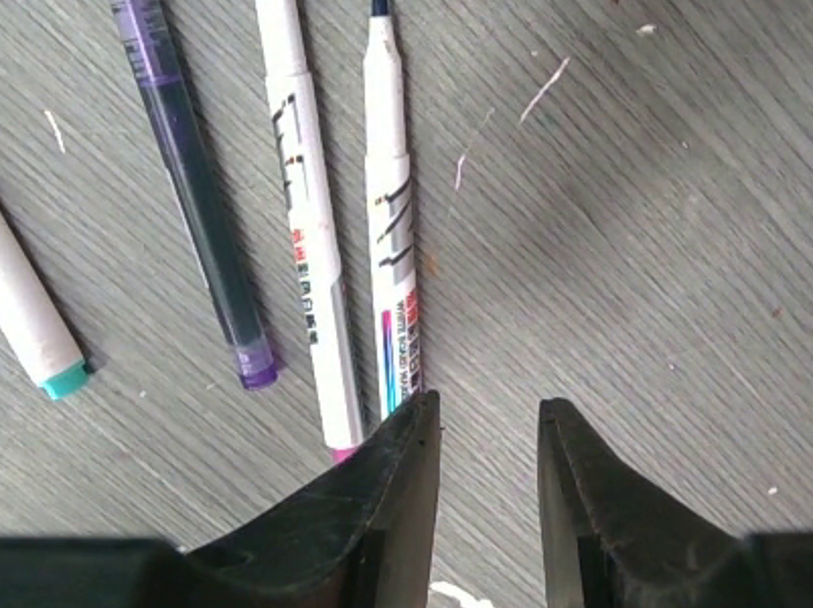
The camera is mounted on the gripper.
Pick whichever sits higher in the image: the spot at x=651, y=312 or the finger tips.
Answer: The spot at x=651, y=312
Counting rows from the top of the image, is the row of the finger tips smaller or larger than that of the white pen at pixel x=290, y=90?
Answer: Larger
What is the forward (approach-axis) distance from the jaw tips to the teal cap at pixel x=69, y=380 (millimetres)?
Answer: 36 millimetres
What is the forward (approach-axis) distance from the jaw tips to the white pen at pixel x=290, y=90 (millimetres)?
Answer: 64 millimetres
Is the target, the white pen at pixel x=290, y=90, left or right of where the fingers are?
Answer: Left
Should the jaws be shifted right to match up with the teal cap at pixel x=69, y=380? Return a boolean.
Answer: False
